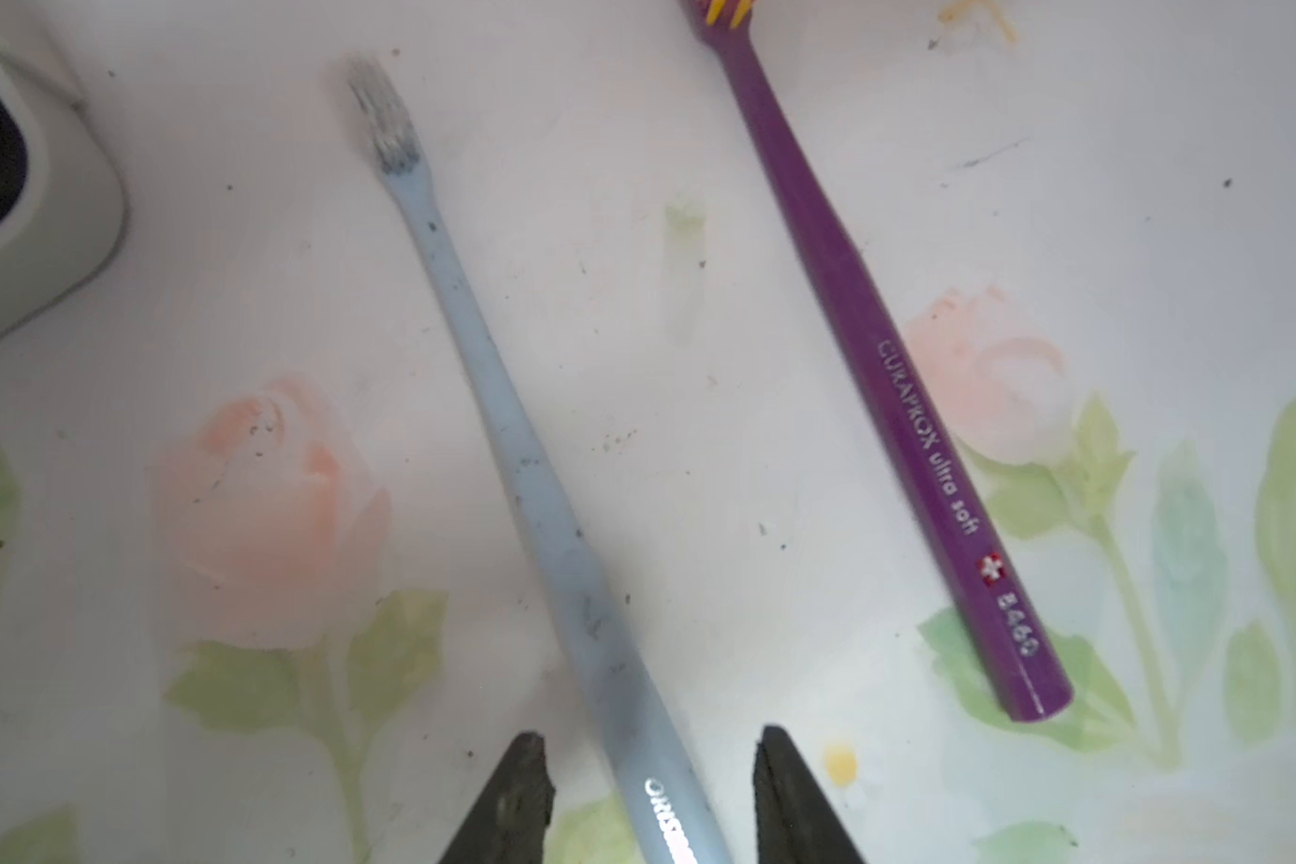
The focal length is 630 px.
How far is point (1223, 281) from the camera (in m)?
0.159
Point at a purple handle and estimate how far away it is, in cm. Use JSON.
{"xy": [1033, 687], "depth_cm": 13.2}
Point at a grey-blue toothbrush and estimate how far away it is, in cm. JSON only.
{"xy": [652, 769], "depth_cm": 13.1}
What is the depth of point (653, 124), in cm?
14.6
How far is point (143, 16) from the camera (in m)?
0.135
